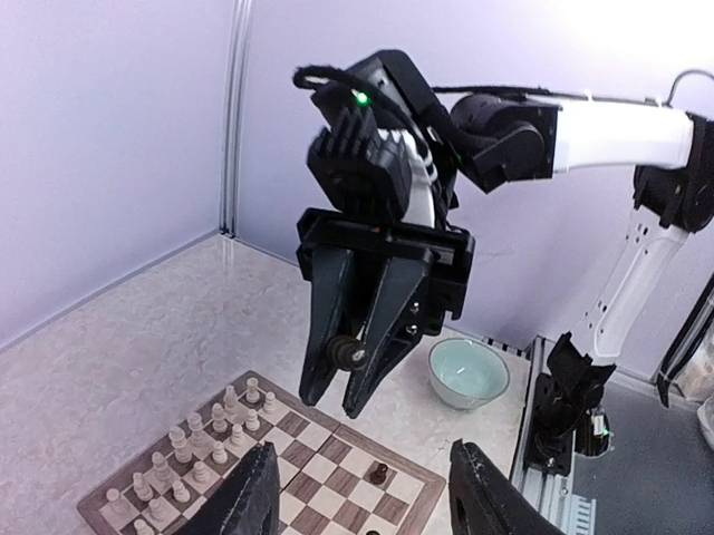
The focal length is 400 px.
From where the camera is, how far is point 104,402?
41.9cm

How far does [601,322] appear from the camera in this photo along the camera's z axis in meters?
0.393

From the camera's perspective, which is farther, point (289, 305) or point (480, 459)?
point (289, 305)

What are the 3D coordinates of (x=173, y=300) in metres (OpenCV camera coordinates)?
(-0.319, 0.056, 0.630)

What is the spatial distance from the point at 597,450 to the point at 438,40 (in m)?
0.694

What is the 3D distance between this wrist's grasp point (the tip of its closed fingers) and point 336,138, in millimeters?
110

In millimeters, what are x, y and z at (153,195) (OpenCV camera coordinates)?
(-397, -140, 685)

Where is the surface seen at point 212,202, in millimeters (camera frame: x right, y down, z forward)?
(-336, -151, 858)

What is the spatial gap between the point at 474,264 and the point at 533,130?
1.633 feet

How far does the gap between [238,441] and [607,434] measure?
532mm

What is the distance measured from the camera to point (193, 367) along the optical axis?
0.511 metres

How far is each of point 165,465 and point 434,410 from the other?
1.159 feet

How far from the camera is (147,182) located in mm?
662

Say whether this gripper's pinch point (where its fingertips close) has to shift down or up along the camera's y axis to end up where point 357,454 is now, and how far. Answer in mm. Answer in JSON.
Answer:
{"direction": "down", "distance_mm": 160}

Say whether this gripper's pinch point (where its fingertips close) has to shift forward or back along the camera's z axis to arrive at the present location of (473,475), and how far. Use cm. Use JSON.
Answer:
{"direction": "back", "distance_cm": 1.9}

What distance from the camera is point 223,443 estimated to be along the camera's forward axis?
393 mm

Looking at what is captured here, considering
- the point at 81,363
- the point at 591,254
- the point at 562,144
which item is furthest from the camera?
the point at 591,254

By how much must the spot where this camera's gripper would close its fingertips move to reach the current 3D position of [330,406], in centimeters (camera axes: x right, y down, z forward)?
(-3.7, 12.8, 39.3)

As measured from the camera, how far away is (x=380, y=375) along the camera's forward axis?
0.193m

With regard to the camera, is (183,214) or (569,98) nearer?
(569,98)

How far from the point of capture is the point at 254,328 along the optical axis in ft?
1.992

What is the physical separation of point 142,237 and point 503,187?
680mm

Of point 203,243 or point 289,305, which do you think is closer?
point 289,305

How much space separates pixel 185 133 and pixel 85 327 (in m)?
0.419

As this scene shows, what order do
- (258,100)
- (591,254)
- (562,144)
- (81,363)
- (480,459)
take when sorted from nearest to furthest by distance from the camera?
(480,459), (562,144), (81,363), (591,254), (258,100)

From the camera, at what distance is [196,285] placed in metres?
0.676

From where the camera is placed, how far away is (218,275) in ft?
2.355
